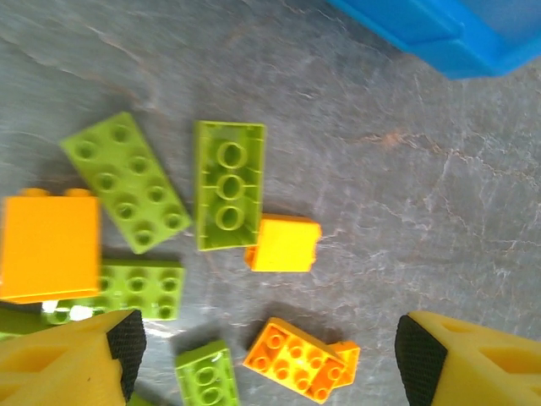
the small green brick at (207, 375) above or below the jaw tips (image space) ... below
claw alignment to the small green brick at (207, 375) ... 38 millimeters left and 111 millimeters down
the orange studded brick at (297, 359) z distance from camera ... 210 millimeters
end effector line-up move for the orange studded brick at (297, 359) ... 18 millimeters right and 109 millimeters down
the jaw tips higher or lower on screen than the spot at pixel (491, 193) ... lower
